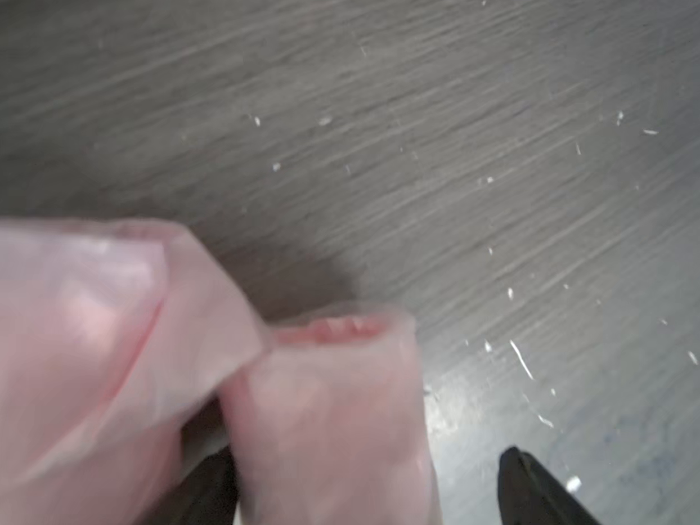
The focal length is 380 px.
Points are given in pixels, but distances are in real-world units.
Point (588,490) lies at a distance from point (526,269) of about nine centimetres.
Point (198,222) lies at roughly eleven centimetres from the camera.
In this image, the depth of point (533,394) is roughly fourteen centimetres.
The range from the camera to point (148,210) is eleven centimetres.
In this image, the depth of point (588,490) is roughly fifteen centimetres.
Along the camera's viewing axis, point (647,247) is sixteen centimetres out.
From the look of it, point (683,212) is sixteen centimetres from the camera.
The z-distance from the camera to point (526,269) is fourteen centimetres.
